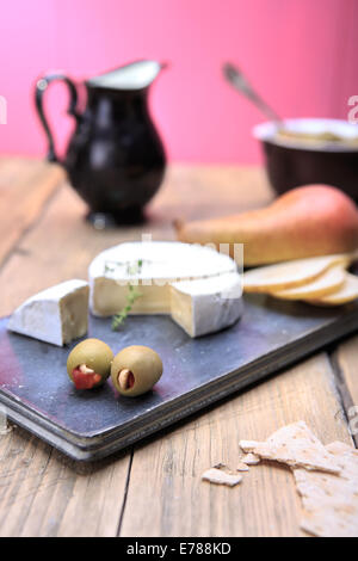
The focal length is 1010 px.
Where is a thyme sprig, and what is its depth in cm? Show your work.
Pixel: (129, 296)
Opposite edges: (116, 330), (140, 259)
Apparent span = sqrt((140 - 116)^2 + (330 - 259)^2) = 75 px
Physical span: about 4.9 cm
Distance from the camera = focal length * physical span / apparent span = 1010 * 4.9 / 75 = 66.0 cm
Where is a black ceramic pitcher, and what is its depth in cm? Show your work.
Pixel: (111, 142)
Opposite edges: (106, 73), (118, 222)
Apparent span = sqrt((118 - 106)^2 + (222 - 73)^2) = 149 px
Physical span: about 12.7 cm
Distance from the camera = focal length * physical span / apparent span = 1010 * 12.7 / 149 = 86.1 cm
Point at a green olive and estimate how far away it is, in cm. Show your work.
Pixel: (136, 370)
Opposite edges: (117, 389), (154, 351)
Apparent span = sqrt((154 - 117)^2 + (389 - 351)^2) = 53 px
Physical span: about 2.9 cm
Distance from the camera = focal length * physical span / apparent span = 1010 * 2.9 / 53 = 55.3 cm
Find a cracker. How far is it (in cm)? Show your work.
Pixel: (295, 449)
Opposite edges: (241, 441), (335, 458)
Apparent span = sqrt((335 - 241)^2 + (458 - 441)^2) = 96 px
Physical span: about 5.1 cm
Distance from the camera = focal length * physical span / apparent span = 1010 * 5.1 / 96 = 53.7 cm
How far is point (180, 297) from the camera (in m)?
0.647
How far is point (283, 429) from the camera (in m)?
0.557
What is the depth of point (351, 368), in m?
0.638
